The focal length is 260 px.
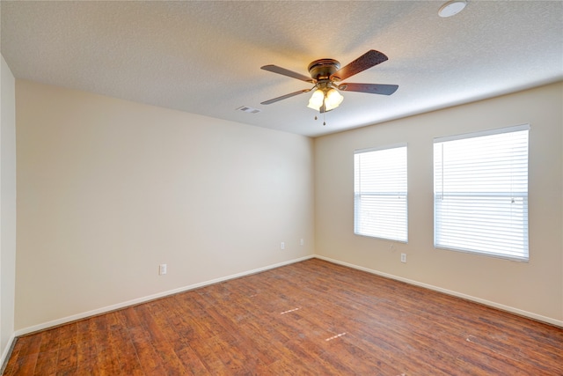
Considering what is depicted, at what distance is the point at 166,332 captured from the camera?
2543 mm

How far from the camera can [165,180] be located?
3.42 meters

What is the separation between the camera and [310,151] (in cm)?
523

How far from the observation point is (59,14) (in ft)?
5.29

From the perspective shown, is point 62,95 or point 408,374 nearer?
point 408,374

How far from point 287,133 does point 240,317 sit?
323 cm

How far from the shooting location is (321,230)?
16.9 feet

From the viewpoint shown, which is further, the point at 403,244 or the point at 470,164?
the point at 403,244

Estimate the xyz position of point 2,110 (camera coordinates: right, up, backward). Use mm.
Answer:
(-2318, 642, -2125)

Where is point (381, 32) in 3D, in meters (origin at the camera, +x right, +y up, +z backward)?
(0.69, 1.08, -1.78)

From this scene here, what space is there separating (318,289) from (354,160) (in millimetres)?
2272

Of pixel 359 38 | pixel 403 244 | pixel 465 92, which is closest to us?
pixel 359 38

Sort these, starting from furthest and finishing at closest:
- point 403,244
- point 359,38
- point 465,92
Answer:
point 403,244 → point 465,92 → point 359,38

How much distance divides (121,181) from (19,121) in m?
1.03

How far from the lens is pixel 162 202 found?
3.39 meters

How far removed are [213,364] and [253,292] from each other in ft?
4.70

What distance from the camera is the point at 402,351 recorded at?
222cm

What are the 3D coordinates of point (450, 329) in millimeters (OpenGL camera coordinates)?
(1682, -1406, -2543)

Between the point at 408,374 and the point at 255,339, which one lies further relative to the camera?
the point at 255,339

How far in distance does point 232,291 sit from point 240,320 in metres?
0.83

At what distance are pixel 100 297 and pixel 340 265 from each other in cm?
363

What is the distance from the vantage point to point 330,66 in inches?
82.2

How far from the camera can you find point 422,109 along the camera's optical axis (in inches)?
137
